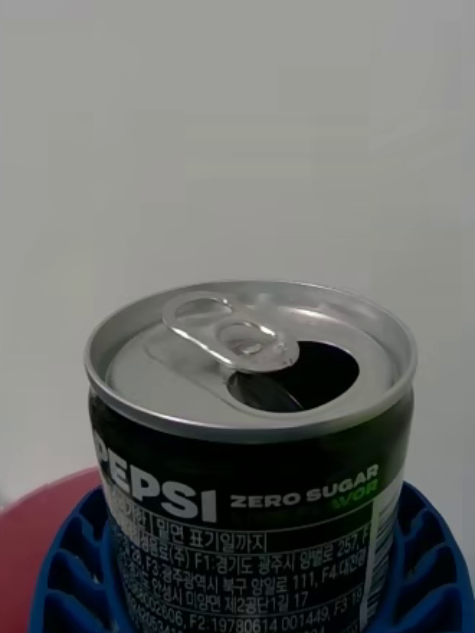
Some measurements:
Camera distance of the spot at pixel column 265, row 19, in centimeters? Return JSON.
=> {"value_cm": 23.1}
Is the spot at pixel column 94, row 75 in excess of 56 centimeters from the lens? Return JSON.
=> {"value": false}
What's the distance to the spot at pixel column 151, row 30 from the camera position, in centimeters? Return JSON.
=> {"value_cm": 27.4}
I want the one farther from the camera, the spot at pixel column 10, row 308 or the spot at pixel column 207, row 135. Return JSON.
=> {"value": "spot at pixel column 10, row 308"}
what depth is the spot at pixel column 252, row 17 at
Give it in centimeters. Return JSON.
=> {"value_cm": 23.4}
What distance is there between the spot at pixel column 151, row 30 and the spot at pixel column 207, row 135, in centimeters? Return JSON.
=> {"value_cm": 5.9}
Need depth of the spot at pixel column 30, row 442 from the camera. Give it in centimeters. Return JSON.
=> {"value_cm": 59.4}
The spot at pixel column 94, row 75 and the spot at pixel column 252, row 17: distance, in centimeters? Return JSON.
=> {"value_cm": 11.9}
